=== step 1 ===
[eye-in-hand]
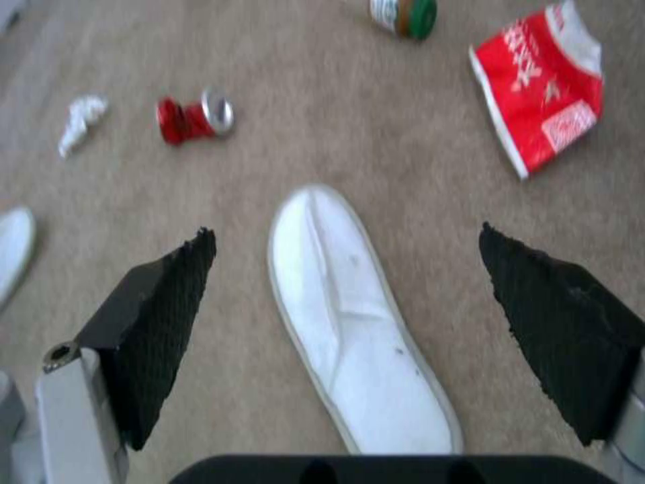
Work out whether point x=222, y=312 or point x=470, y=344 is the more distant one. point x=222, y=312
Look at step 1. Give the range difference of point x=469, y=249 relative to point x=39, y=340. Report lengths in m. -0.139 m
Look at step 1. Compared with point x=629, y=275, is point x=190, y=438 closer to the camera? no
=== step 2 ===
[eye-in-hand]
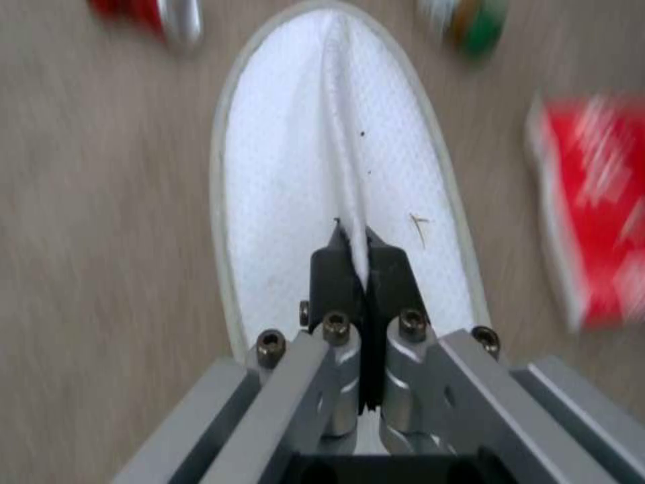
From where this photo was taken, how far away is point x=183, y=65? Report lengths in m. 0.364 m
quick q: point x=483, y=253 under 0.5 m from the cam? yes
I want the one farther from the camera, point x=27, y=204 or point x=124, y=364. point x=27, y=204
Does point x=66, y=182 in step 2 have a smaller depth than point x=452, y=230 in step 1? yes
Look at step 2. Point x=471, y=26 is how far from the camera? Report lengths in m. 0.334 m
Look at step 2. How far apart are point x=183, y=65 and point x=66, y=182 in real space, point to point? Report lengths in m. 0.149 m
